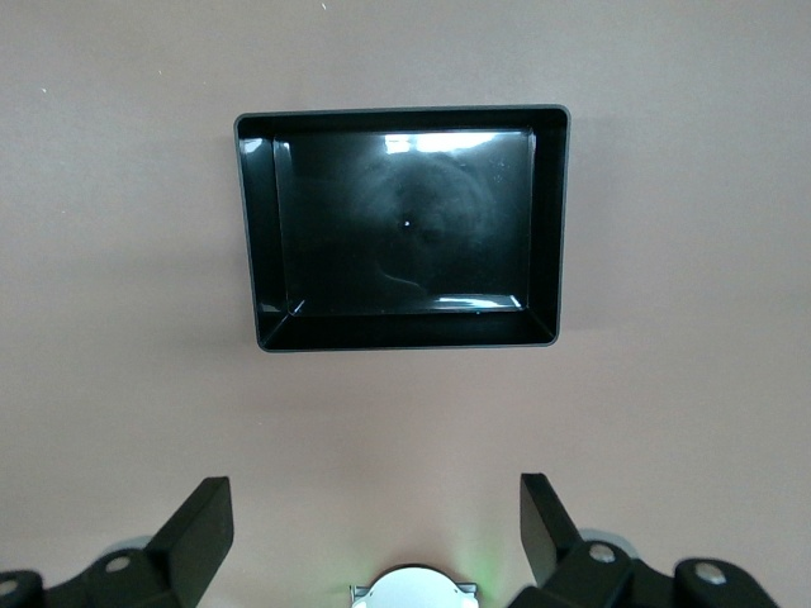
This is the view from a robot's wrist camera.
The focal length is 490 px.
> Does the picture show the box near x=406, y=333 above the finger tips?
yes
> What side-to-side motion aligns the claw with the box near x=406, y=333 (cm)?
1.2 centimeters right
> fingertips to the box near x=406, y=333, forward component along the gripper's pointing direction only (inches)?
15.5 inches
